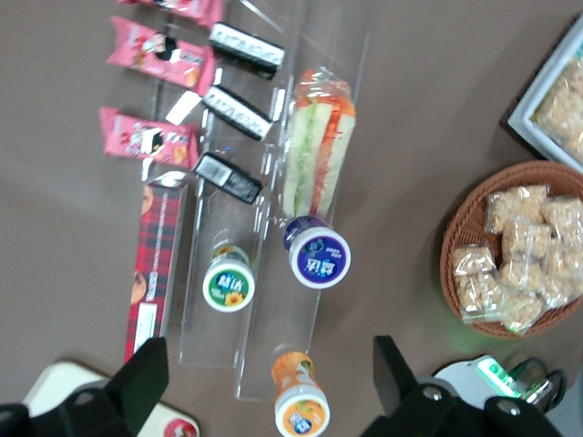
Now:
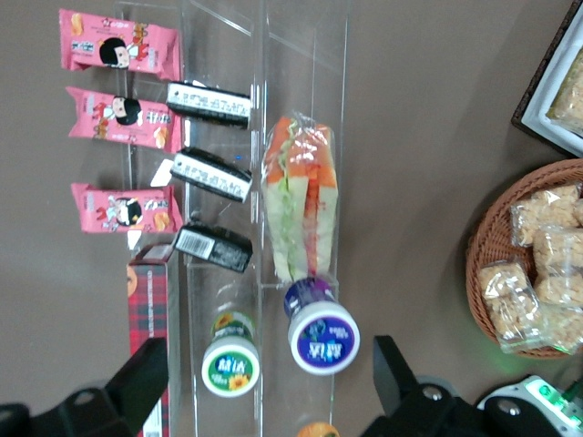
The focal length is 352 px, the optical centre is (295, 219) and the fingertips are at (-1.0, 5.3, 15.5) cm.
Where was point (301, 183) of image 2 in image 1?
[325, 111]
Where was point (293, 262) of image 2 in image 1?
[300, 195]
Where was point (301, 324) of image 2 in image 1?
[303, 240]
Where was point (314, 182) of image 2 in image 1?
[336, 114]
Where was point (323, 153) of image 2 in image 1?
[345, 95]
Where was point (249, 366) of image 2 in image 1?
[245, 286]
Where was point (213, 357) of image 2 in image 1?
[216, 272]
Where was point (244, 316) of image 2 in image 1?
[242, 251]
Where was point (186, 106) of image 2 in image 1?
[225, 45]
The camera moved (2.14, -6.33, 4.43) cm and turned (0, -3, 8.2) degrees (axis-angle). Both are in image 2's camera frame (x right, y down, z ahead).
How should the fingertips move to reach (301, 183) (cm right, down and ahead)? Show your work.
Same point in image 1: (325, 111)
Lens distortion: small
Without the rotation = (325, 111) rotated by (0, 3, -8.2) degrees = (328, 106)
Disparity in y = 106 - 183 = -77 px
Pixels from centre = 106 - 219 = -113 px
Depth = (focal length × move down - pixels from centre × move ahead) / disparity = (352 × (-6.33) - (-113) × 4.43) / (-77) = (-2228.16 - (-500.59)) / (-77) = -1727.57 / (-77) = 22.4 cm
Right of the camera = (x - centre x) × depth / focal length = (301 - 295) × 22.4 / 352 = 0.4 cm
Down from the camera = (y - centre y) × depth / focal length = (183 - 219) × 22.4 / 352 = -2.3 cm
From the fingertips = (right, down, depth) - fingertips = (0.4, -2.3, 22.4) - (-1.0, 5.3, 15.5) = (1.4, -7.6, 6.9) cm
Between the fingers? no
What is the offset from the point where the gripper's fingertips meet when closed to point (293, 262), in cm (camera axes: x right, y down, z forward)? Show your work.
Same point in image 1: (300, 195)
Lens distortion: small
Without the rotation = (300, 195) rotated by (0, 3, -8.2) degrees = (315, 193)
Disparity in y = 193 - 262 = -69 px
Pixels from centre = 193 - 219 = -26 px
Depth = (focal length × move down - pixels from centre × move ahead) / disparity = (352 × (-6.33) - (-26) × 4.43) / (-69) = (-2228.16 - (-115.18)) / (-69) = -2112.98 / (-69) = 30.6 cm
Right of the camera = (x - centre x) × depth / focal length = (293 - 295) × 30.6 / 352 = -0.2 cm
Down from the camera = (y - centre y) × depth / focal length = (262 - 219) × 30.6 / 352 = 3.7 cm
From the fingertips = (right, down, depth) - fingertips = (-0.2, 3.7, 30.6) - (-1.0, 5.3, 15.5) = (0.8, -1.6, 15.1) cm
Between the fingers? no
